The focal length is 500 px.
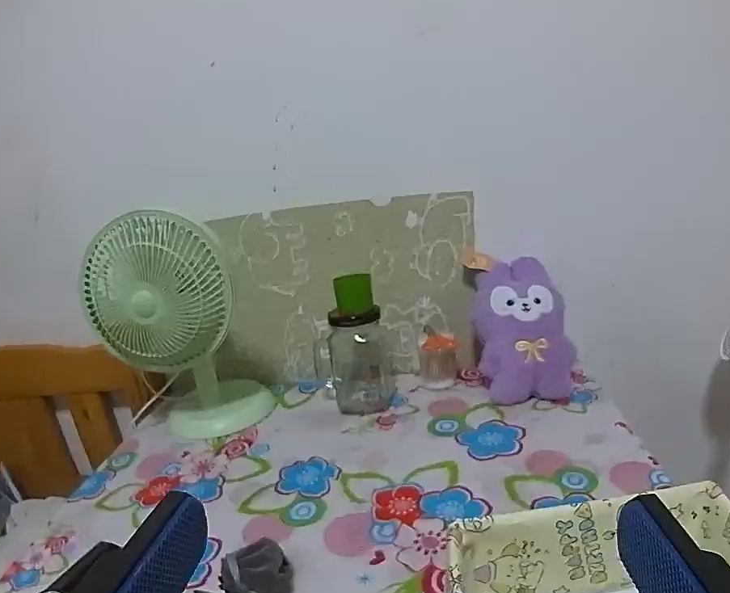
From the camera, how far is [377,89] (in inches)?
28.48

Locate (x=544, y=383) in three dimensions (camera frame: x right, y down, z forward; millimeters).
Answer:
(244, 116, 640)

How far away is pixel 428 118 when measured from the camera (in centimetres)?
72.8

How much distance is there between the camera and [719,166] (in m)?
0.684

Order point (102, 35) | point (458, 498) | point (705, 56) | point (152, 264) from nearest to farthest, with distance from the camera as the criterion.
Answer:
point (458, 498) < point (152, 264) < point (705, 56) < point (102, 35)

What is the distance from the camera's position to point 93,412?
856 mm

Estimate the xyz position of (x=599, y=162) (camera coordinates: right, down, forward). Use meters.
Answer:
(0.366, -0.223, 0.714)

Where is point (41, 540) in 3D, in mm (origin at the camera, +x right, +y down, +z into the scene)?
(-386, 264, 437)

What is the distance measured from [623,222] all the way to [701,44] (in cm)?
37.4

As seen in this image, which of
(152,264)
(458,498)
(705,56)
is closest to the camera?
(458,498)

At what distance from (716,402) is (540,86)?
676mm

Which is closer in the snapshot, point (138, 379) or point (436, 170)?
point (436, 170)

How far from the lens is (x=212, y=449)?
631mm

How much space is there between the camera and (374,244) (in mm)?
781

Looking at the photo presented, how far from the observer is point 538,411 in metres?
0.622

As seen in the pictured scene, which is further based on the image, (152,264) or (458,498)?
(152,264)

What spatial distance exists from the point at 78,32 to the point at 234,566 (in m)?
0.917

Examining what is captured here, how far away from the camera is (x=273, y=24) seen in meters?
0.709

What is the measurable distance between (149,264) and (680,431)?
0.946 m

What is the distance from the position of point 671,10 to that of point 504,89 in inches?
14.03

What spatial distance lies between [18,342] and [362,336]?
763 millimetres

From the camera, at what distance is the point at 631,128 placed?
0.694m
